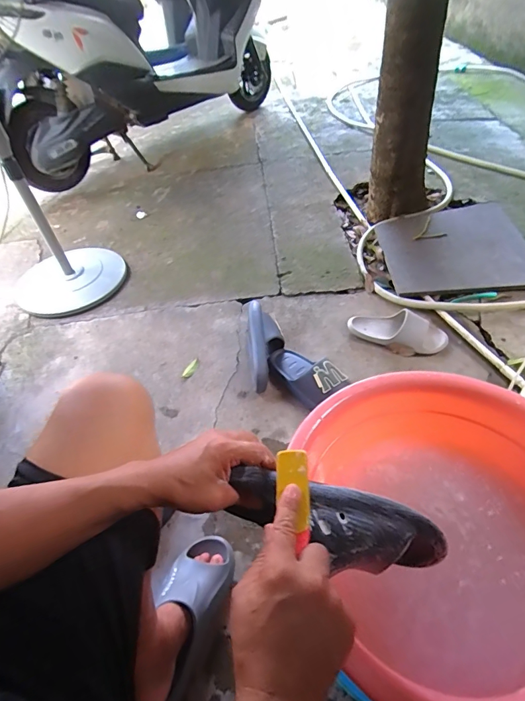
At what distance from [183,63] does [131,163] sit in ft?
2.294

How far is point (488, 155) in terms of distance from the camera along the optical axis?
6.278 feet

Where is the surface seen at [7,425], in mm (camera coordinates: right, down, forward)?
(-666, 194, 1031)

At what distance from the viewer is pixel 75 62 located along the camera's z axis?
4.932 feet

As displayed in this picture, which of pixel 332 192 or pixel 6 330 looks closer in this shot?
pixel 6 330

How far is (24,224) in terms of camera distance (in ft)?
5.670

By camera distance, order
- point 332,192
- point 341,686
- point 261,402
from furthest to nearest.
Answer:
point 332,192
point 261,402
point 341,686

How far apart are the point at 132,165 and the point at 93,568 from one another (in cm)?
214.1

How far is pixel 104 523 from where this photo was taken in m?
0.413

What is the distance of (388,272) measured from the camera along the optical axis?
1364 mm

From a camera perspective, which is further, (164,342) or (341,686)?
(164,342)

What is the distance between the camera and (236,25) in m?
2.081

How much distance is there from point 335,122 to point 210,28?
887mm

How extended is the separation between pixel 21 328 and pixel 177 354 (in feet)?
1.797

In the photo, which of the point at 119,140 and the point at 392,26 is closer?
the point at 392,26

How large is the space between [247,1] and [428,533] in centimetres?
261.2

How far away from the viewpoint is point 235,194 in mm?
1838

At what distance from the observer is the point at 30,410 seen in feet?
3.444

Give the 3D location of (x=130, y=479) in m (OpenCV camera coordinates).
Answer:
(-0.139, 0.135, 0.414)

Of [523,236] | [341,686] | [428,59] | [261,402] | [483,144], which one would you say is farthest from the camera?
[483,144]

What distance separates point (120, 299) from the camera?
136.1 cm

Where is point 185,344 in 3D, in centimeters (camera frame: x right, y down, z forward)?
(-23.7, -2.0, 121.5)

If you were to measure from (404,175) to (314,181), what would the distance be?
550mm
